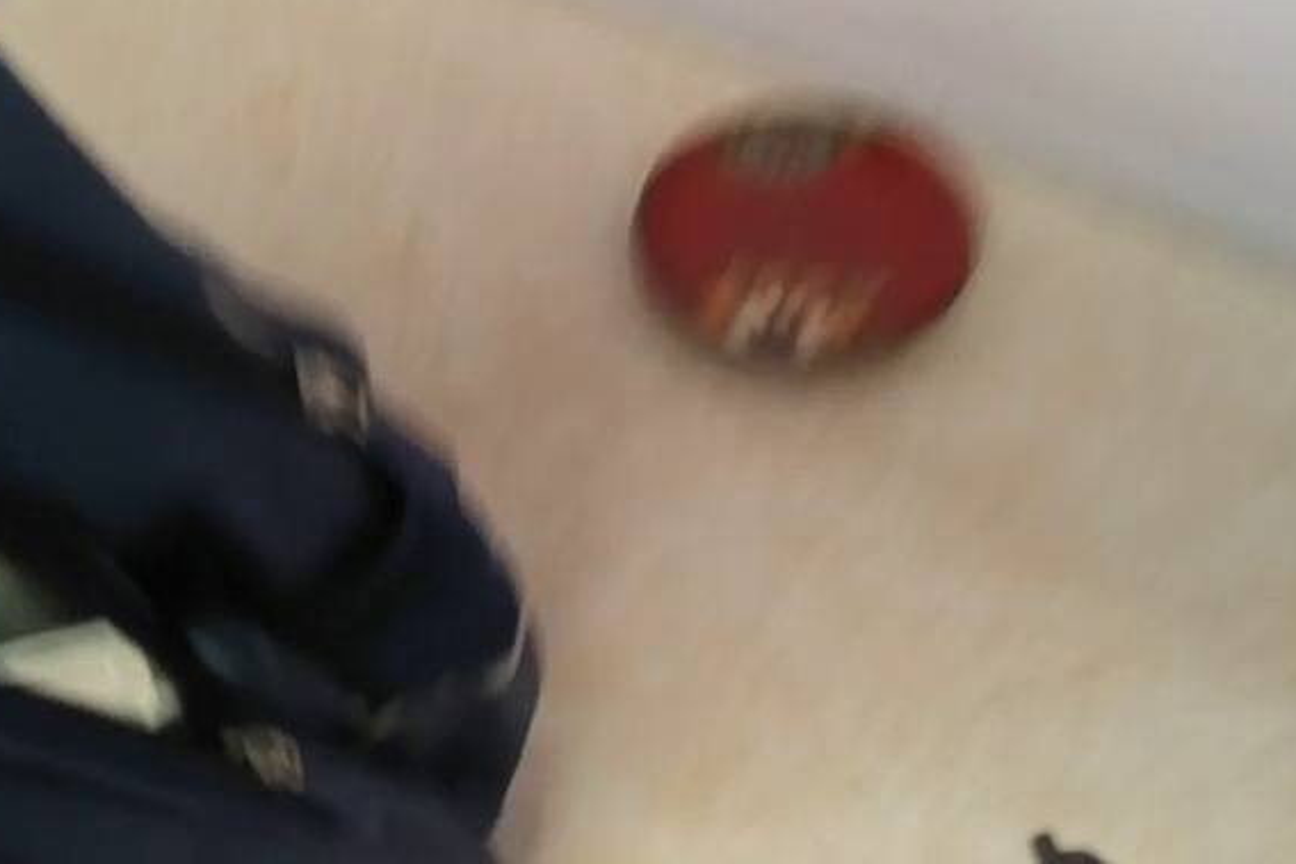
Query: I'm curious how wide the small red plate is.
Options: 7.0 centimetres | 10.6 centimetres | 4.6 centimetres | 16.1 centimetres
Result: 16.1 centimetres
